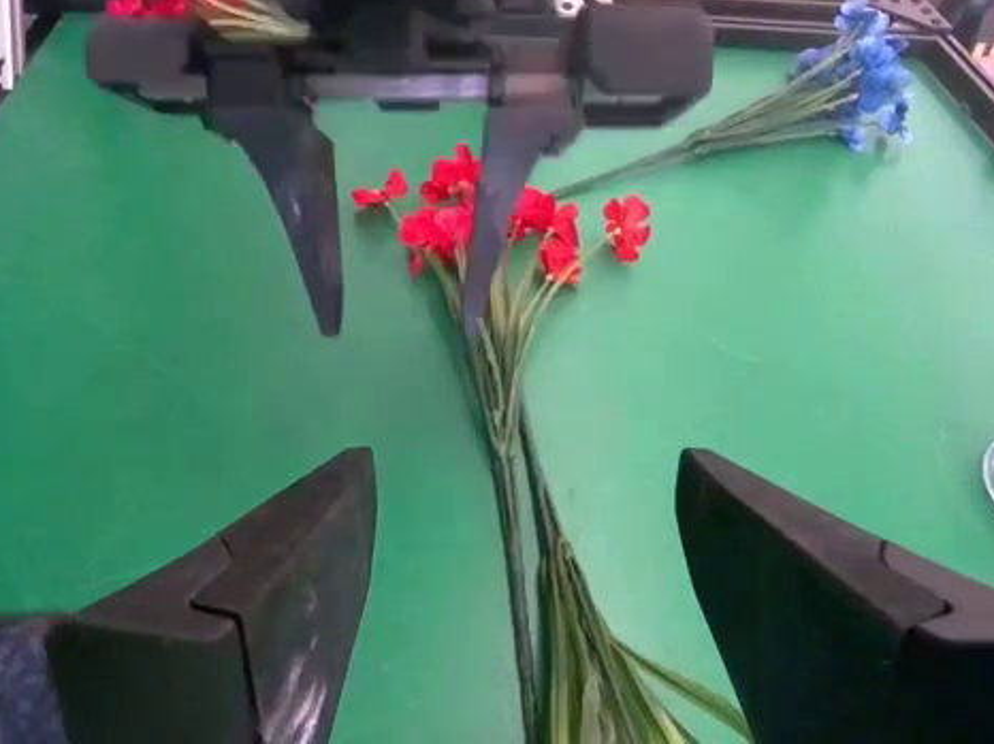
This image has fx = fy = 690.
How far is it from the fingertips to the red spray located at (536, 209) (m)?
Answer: 0.301
